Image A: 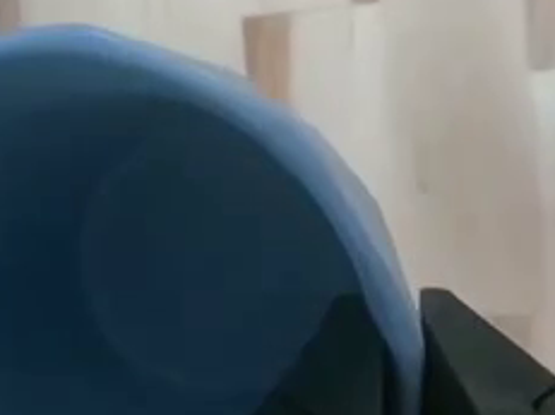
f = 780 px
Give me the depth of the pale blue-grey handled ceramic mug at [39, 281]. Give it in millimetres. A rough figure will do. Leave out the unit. 151
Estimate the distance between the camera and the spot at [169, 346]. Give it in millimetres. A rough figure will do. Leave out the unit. 160
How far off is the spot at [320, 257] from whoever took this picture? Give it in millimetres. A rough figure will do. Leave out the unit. 147
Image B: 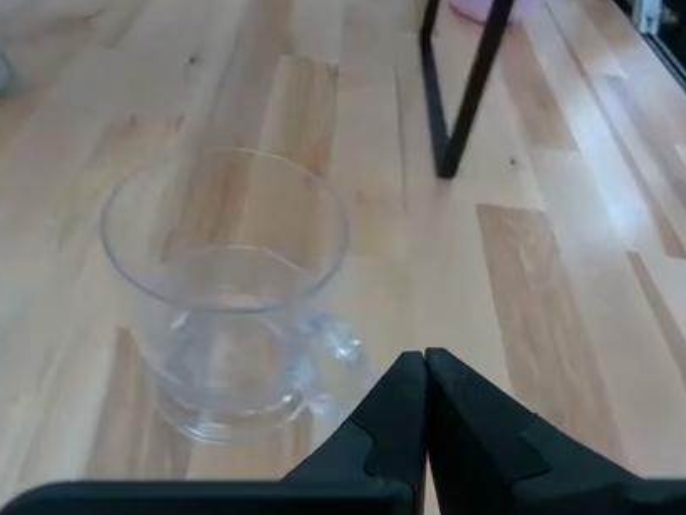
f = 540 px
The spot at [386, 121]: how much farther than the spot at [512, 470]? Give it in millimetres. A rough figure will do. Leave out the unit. 319
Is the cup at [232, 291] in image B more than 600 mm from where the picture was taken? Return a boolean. False
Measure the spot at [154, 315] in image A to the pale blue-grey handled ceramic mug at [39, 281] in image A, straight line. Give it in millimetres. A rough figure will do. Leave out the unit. 24
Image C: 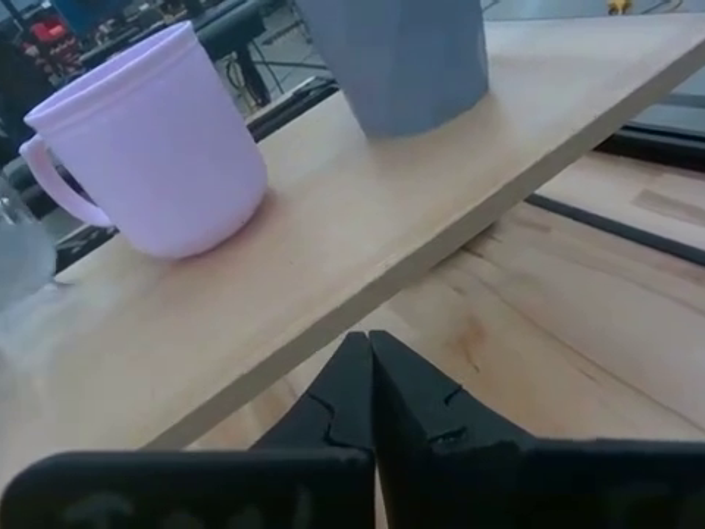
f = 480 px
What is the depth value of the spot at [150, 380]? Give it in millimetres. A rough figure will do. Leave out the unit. 178
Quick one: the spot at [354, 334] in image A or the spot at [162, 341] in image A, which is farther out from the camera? spot at [162, 341] in image A
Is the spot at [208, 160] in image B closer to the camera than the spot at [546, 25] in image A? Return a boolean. False
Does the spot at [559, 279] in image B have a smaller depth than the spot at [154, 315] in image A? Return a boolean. False
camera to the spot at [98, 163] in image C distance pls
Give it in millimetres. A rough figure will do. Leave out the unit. 198
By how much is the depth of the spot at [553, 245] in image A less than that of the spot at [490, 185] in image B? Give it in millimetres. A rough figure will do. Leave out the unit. 109
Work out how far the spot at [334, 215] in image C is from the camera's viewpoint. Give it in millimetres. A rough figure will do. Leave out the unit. 217
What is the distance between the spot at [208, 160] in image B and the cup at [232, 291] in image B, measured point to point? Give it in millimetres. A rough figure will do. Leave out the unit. 101
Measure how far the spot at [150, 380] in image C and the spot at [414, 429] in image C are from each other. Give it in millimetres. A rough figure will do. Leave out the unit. 142
